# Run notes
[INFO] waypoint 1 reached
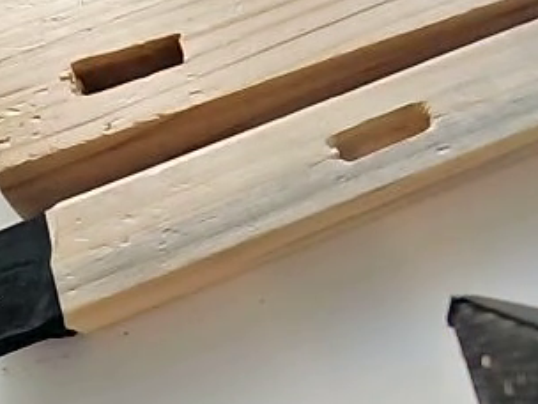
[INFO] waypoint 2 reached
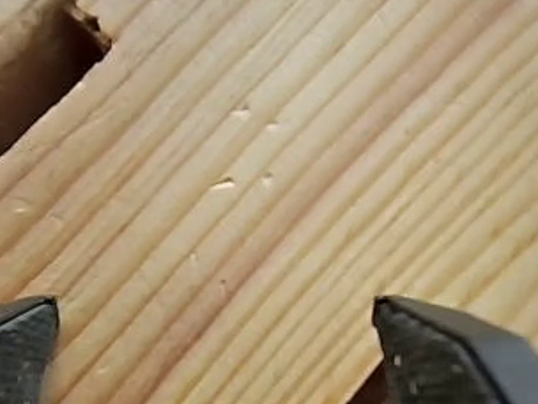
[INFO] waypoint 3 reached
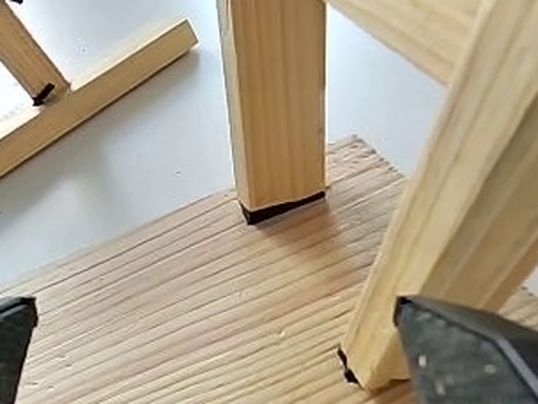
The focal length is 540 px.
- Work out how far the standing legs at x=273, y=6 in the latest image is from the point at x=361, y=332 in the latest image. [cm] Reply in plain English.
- They're about 10.8 centimeters apart.
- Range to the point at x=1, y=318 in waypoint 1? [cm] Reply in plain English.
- Approximately 13.2 centimeters.
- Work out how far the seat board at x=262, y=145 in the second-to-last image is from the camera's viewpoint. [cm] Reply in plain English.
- Depth: 11.5 centimeters.
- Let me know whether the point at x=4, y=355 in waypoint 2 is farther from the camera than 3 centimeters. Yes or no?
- Yes
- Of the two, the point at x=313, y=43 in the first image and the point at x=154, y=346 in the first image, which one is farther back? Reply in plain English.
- The point at x=313, y=43 in the first image, it's more distant.
